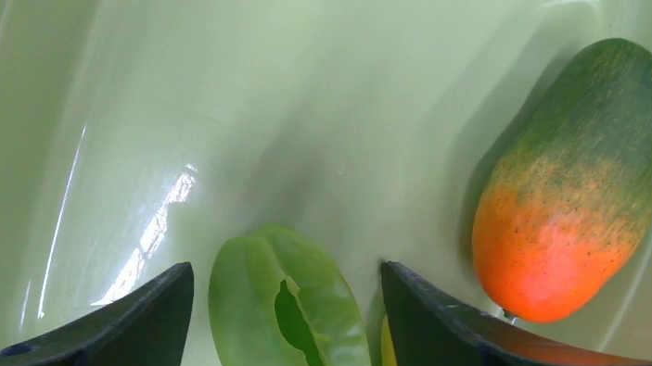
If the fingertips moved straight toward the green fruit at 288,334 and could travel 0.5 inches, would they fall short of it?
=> Yes.
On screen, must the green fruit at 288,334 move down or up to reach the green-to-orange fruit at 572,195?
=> Up.
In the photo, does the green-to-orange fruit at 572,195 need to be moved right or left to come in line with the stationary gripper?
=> Left.
